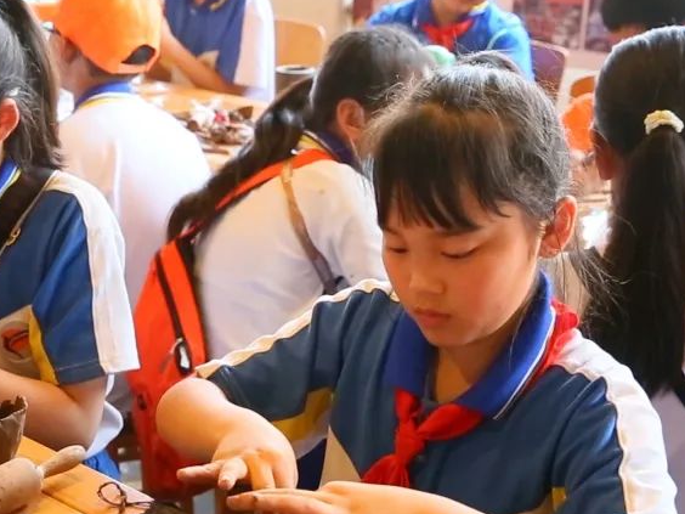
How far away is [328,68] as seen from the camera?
7.18ft

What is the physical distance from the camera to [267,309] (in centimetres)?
215

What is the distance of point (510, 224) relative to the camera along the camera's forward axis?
1213mm

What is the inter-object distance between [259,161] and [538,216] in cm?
101

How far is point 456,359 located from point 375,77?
36.8 inches

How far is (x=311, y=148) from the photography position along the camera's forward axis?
214cm

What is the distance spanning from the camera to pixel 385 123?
126 centimetres

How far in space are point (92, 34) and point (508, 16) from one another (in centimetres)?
167

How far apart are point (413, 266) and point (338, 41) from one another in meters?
1.11

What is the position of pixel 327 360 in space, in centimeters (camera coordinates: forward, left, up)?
(139, 2, -13)

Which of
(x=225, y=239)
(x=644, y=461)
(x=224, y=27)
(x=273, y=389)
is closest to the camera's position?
(x=644, y=461)

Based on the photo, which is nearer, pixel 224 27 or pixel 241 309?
pixel 241 309

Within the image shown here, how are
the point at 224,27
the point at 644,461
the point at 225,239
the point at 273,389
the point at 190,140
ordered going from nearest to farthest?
the point at 644,461 → the point at 273,389 → the point at 225,239 → the point at 190,140 → the point at 224,27

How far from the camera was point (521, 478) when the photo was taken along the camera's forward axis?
4.01 ft

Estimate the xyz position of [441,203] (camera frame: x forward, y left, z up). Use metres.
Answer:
(1.18, -0.10, 0.06)

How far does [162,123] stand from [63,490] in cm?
157

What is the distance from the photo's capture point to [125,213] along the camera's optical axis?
2.51 metres

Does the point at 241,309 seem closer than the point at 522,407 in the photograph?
No

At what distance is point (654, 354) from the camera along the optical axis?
1784mm

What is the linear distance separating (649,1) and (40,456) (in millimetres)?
2427

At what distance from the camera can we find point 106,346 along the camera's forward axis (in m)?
1.55

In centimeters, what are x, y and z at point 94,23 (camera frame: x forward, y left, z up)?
(265, 60, 57)

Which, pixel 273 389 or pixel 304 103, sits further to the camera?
pixel 304 103
